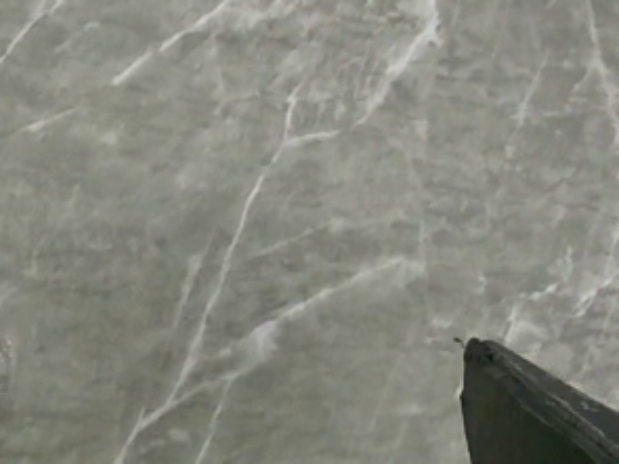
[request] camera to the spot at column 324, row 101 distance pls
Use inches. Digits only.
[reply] 15.9
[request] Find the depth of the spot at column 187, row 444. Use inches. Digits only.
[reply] 13.1
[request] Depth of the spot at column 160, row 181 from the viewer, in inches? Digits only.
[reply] 14.1
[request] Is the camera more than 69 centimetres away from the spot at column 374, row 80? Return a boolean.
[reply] False
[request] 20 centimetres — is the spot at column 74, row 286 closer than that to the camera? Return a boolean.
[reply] False
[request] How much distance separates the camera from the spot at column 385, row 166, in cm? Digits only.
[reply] 40.7
